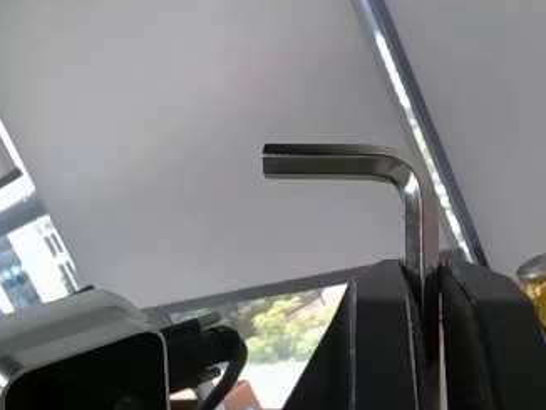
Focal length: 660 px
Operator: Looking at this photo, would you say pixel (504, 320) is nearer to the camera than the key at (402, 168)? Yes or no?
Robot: yes
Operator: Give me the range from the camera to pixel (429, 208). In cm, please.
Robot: 9.9 cm
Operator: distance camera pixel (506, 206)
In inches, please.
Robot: 32.3 in
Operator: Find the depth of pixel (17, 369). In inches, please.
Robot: 5.8 in
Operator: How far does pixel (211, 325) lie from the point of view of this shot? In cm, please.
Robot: 20.0 cm
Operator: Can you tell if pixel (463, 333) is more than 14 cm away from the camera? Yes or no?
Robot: no
